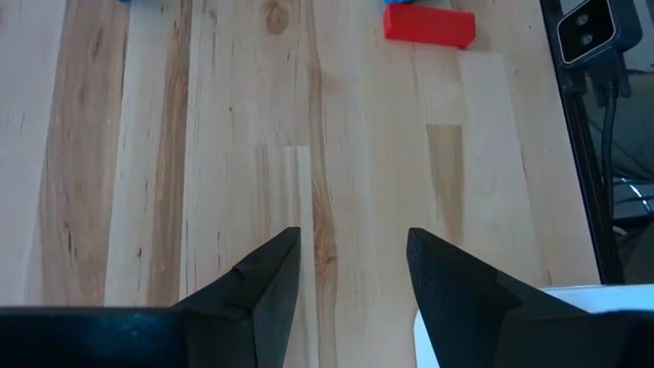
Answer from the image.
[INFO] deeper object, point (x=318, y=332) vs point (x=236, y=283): point (x=318, y=332)
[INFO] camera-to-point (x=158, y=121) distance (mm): 234
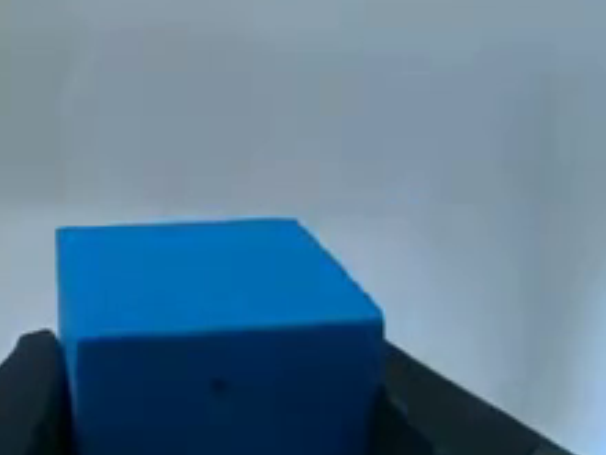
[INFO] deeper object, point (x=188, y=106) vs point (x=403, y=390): point (x=188, y=106)
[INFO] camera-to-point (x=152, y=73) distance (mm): 222
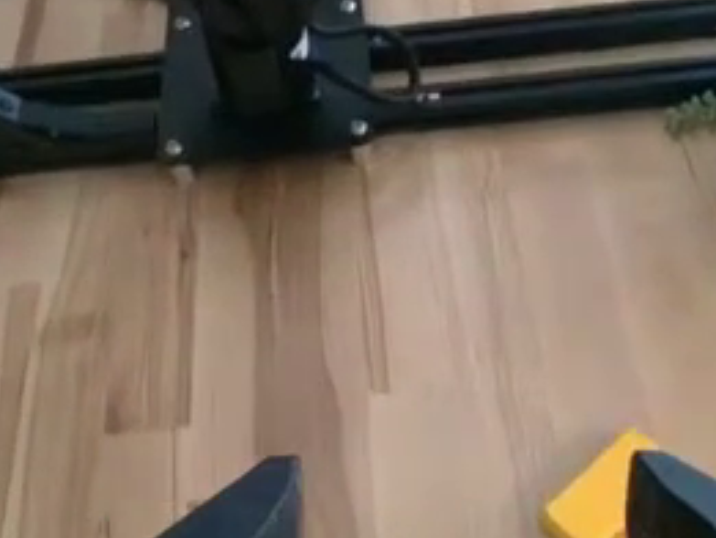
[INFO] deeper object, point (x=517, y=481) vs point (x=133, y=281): point (x=133, y=281)
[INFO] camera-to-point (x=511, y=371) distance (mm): 436
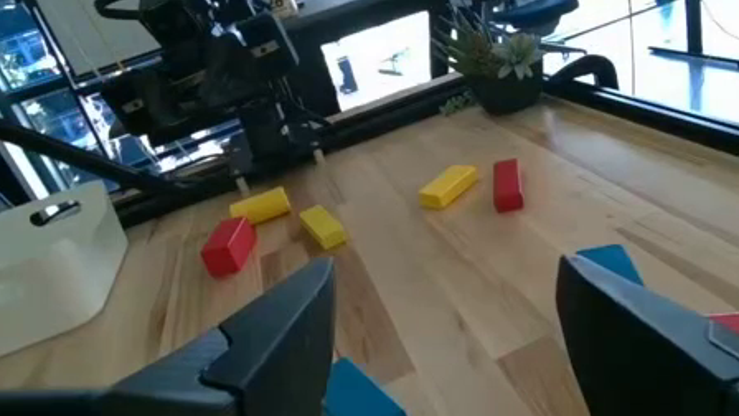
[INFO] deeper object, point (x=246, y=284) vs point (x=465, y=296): point (x=246, y=284)
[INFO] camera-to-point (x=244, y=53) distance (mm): 531
